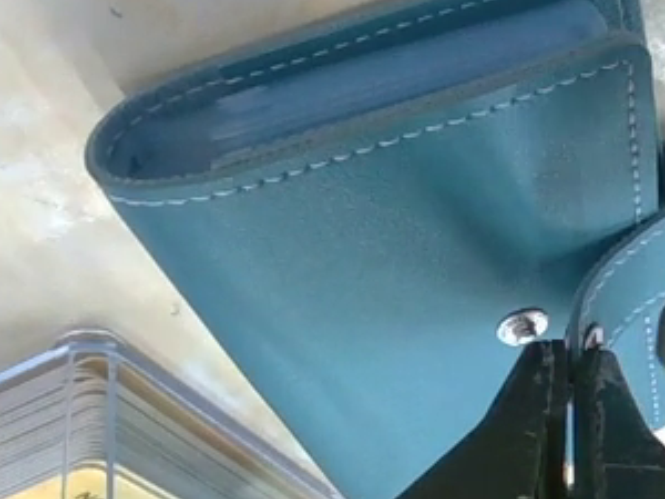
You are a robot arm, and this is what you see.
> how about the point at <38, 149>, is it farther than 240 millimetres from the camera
No
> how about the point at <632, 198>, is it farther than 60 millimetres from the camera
Yes
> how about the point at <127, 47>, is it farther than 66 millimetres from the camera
Yes
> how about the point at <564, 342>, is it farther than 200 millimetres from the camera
No
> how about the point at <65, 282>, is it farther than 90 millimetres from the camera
Yes
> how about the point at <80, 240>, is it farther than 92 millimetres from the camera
Yes
